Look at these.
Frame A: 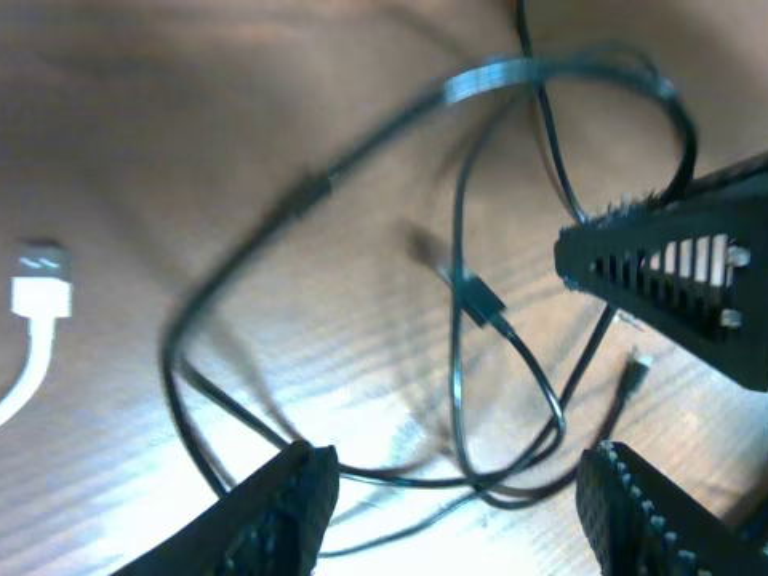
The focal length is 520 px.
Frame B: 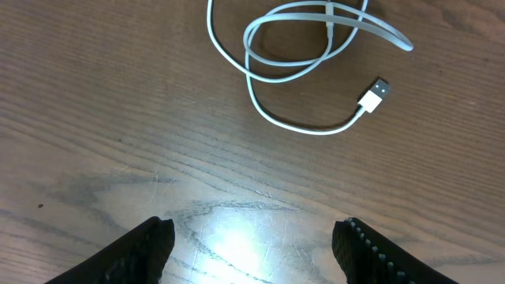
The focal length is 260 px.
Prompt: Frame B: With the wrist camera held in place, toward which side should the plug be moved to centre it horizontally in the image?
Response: left

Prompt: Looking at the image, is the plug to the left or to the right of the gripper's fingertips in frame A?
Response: left

